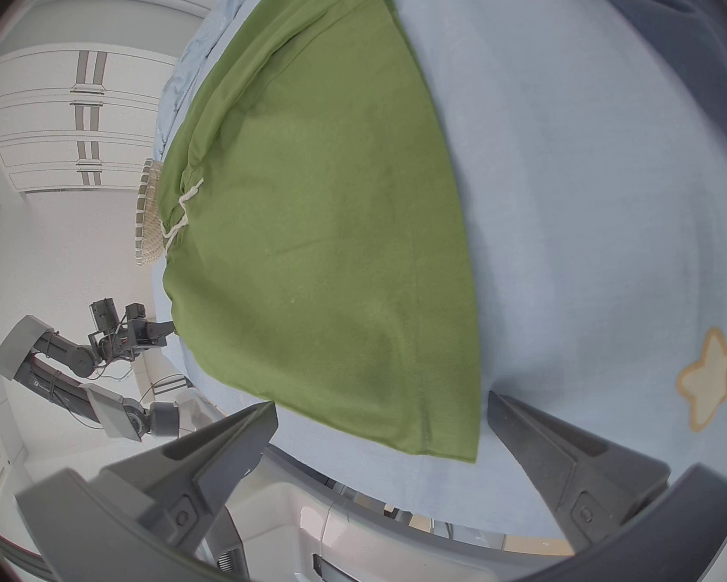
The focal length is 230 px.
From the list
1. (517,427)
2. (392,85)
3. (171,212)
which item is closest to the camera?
(517,427)

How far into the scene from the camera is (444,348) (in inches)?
3.17

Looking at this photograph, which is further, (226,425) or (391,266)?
(391,266)

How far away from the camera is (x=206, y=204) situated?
0.21 metres

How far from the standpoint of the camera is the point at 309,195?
118 mm

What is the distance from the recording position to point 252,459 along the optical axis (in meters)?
0.07

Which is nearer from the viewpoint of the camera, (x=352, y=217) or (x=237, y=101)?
(x=352, y=217)

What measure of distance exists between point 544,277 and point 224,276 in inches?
8.99

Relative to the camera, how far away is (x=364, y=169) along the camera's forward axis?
0.10 m

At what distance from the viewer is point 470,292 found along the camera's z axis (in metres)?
0.08

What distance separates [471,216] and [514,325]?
42 mm

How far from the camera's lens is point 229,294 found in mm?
182

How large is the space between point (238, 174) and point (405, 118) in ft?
0.51

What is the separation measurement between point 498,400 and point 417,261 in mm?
62

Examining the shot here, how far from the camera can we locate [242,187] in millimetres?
165

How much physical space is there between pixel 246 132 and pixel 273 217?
0.10 metres

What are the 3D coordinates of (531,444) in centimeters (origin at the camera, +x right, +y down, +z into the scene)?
(5.4, 5.0, 5.3)

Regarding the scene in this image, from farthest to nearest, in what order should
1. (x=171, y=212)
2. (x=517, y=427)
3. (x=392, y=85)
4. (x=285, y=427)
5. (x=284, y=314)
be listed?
1. (x=171, y=212)
2. (x=285, y=427)
3. (x=284, y=314)
4. (x=392, y=85)
5. (x=517, y=427)

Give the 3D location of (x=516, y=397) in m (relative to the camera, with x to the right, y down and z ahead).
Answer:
(0.058, 0.041, 0.071)

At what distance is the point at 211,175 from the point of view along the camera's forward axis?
0.21 meters

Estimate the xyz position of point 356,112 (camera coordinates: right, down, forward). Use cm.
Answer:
(-0.4, -8.8, 9.5)

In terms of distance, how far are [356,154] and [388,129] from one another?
1.9 cm
